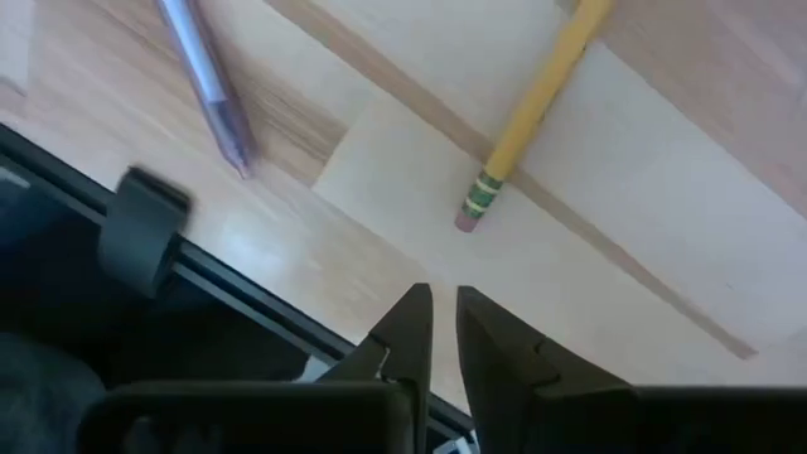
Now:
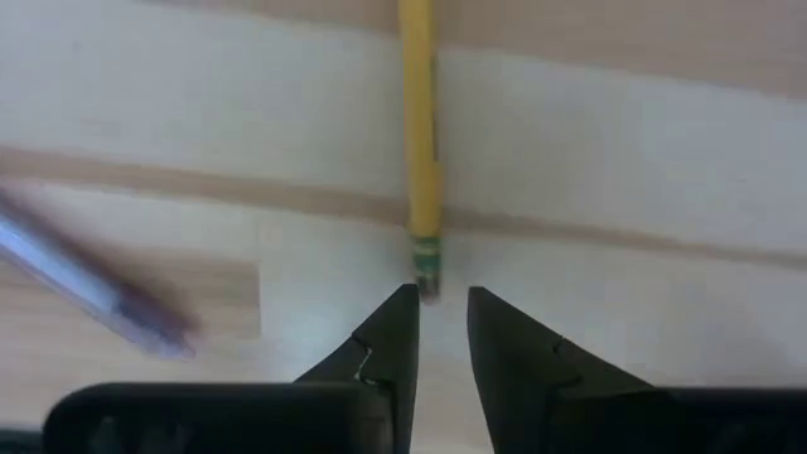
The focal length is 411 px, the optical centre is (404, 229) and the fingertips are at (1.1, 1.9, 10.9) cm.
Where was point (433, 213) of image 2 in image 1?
[507, 165]
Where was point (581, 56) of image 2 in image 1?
[684, 106]
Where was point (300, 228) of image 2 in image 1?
[401, 119]
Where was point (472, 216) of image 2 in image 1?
[532, 182]
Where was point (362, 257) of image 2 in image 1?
[433, 168]
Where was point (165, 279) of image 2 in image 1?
[264, 100]
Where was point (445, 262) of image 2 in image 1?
[494, 203]
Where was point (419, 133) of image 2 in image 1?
[541, 95]
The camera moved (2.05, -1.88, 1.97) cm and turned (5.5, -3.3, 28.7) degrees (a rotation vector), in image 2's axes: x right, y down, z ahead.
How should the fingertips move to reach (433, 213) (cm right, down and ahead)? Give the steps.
Match in image 1: (507, 165)
Lens distortion: small
With the camera's turn undone = (507, 165) rotated by (-5.5, 3.3, -28.7) degrees = (496, 156)
Disparity in x = 496 - 433 = 63 px
Pixels from centre = 496 - 404 = 92 px
Depth = (focal length · move right - pixels from centre · move ahead) / disparity = (411 · 2.05 - 92 · 1.97) / 63 = (842.55 - 181.24) / 63 = 661.31 / 63 = 10.5 cm
Right of the camera = (x - centre x) · depth / focal length = (433 - 404) · 10.5 / 411 = 0.7 cm
Down from the camera = (y - centre y) · depth / focal length = (213 - 229) · 10.5 / 411 = -0.4 cm
From the fingertips = (right, down, depth) - fingertips = (0.7, -0.4, 10.5) - (1.1, 1.9, 10.9) = (-0.4, -2.3, -0.4) cm
If I closed now, would that point be between the fingertips? no
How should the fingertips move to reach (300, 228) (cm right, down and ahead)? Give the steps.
Match in image 1: (401, 119)
Lens distortion: small
With the camera's turn undone = (401, 119) rotated by (-5.5, 3.3, -28.7) degrees = (382, 168)
Disparity in x = 382 - 300 = 82 px
Pixels from centre = 382 - 404 = -22 px
Depth = (focal length · move right - pixels from centre · move ahead) / disparity = (411 · 2.05 - (-22) · 1.97) / 82 = (842.55 - (-43.34)) / 82 = 885.89 / 82 = 10.8 cm
Right of the camera = (x - centre x) · depth / focal length = (300 - 404) · 10.8 / 411 = -2.7 cm
Down from the camera = (y - centre y) · depth / focal length = (228 - 229) · 10.8 / 411 = 0.0 cm
From the fingertips = (right, down, depth) - fingertips = (-2.7, 0.0, 10.8) - (1.1, 1.9, 10.9) = (-3.8, -1.9, -0.1) cm
If I closed now, would that point be between the fingertips? maybe
